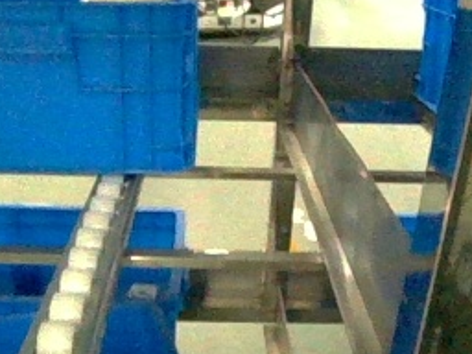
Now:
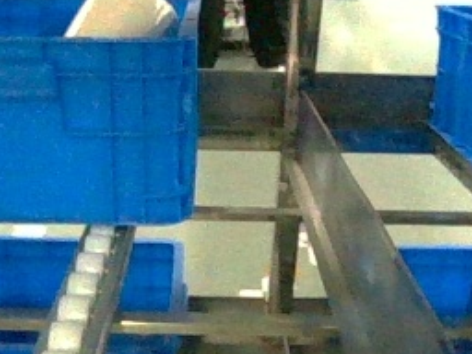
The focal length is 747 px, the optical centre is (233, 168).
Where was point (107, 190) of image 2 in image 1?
[118, 140]
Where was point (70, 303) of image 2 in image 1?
[86, 234]
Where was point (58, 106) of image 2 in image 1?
[73, 63]
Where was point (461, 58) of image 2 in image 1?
[444, 30]
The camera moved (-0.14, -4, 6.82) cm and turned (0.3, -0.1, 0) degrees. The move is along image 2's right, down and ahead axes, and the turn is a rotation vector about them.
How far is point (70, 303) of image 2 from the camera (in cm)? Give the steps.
Same point in image 1: (86, 234)
Lens distortion: small
Without the rotation = (86, 234) rotated by (-0.3, 0.1, 0) degrees = (87, 238)
Shift in y = 238 − 303 = -65 px
Pixels from centre = 238 − 168 = 70 px
Depth = (focal length × move down − pixels from centre × move ahead) / shift = (747 × (-4) − 70 × 6.82) / (-65) = (-2988 − 477.4) / (-65) = -3465.4 / (-65) = 53.3 cm
